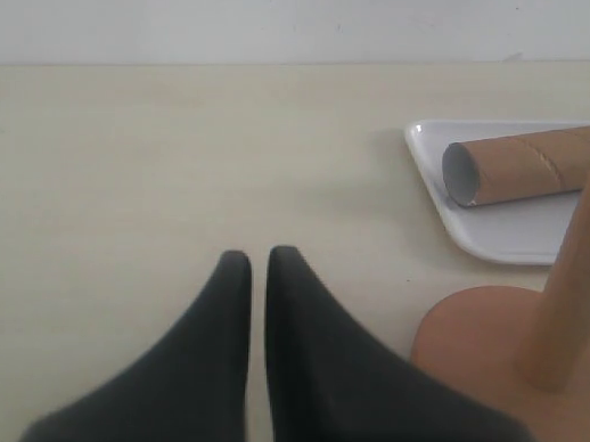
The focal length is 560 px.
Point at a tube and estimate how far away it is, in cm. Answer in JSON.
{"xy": [534, 161], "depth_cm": 42.6}
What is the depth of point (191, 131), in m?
0.553
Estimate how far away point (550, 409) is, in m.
0.280
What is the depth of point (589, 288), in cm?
25.0
